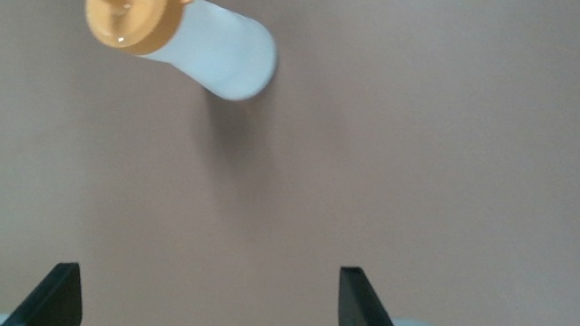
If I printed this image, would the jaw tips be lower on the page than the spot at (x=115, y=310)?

no

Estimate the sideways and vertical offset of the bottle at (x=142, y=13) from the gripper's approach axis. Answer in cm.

left by 4.0; up by 10.4

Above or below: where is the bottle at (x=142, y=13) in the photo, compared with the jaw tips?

above

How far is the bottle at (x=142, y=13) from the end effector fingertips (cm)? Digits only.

13.4

